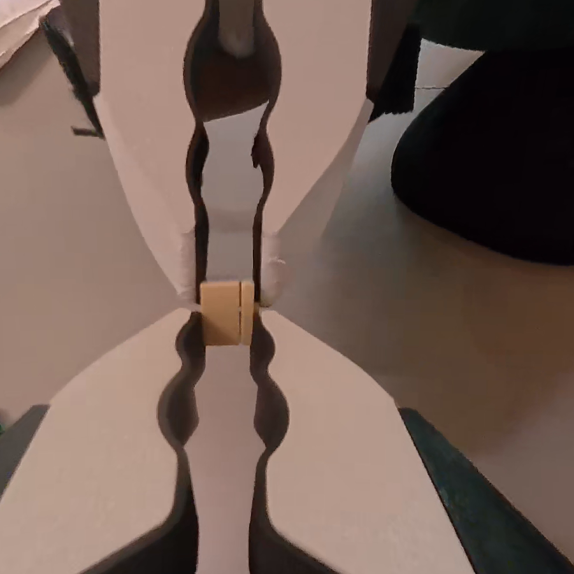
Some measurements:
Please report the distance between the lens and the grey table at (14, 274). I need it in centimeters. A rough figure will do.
The camera is 30cm from the grey table at (14, 274).

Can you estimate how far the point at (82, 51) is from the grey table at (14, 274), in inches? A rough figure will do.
Close to 8in.

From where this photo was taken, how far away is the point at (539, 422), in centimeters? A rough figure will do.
It's 20cm away.

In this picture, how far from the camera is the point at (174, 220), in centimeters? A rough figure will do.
13cm from the camera.

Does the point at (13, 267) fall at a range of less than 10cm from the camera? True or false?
False.

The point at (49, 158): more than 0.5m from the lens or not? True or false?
False.

